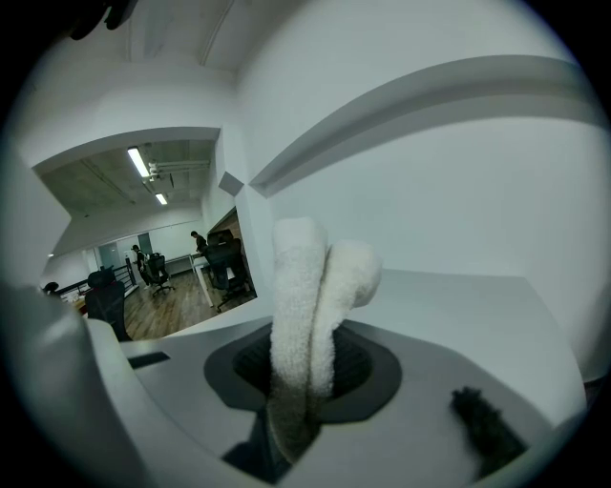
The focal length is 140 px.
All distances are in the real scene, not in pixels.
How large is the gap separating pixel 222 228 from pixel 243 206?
2.20m

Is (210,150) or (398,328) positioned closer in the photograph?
(398,328)

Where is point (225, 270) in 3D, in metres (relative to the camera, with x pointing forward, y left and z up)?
(1.794, 1.114, -0.340)

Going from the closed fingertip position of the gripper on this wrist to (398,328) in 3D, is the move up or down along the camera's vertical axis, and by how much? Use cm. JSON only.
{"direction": "down", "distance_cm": 15.6}

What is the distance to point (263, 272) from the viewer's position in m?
1.32

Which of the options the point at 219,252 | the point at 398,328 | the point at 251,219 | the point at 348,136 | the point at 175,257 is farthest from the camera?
the point at 175,257

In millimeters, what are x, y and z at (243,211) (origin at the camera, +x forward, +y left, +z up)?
(1319, 622, 334)

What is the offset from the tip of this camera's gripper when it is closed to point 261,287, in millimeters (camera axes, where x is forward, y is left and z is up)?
(1351, 488, -395)

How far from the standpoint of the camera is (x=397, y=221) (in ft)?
1.88

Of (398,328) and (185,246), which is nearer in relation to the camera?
(398,328)

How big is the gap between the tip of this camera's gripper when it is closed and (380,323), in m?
0.34

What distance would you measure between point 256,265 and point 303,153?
1.08m

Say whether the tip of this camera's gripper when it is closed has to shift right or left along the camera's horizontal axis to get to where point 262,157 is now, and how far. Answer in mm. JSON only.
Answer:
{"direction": "left", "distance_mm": 325}

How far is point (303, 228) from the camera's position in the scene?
0.09 m

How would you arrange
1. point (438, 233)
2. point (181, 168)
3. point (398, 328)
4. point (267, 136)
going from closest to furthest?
point (398, 328) → point (438, 233) → point (267, 136) → point (181, 168)

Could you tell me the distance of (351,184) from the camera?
68.3cm

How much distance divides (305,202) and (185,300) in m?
3.17

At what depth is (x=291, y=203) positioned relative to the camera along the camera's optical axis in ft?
3.48

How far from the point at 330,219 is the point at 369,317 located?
597 millimetres

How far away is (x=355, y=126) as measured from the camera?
1.852 ft

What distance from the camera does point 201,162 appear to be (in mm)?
2428

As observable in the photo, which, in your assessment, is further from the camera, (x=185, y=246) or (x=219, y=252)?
(x=185, y=246)

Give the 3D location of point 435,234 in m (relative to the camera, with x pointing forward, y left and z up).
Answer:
(0.468, -0.516, 0.042)

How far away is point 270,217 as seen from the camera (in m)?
1.34

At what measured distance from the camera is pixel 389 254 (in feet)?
2.09

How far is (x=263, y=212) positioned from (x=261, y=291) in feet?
2.79

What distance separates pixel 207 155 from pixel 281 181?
115.34 inches
